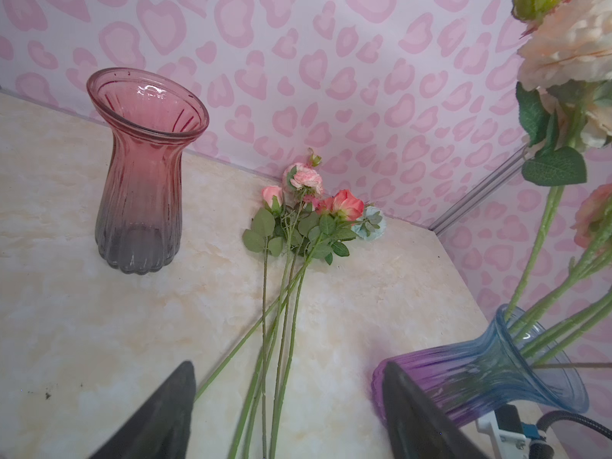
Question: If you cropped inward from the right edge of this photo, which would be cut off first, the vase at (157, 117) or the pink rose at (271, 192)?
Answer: The pink rose

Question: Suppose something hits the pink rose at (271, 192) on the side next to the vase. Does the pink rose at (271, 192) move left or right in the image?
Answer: Right

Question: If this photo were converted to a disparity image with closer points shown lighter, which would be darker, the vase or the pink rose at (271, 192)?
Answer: The pink rose

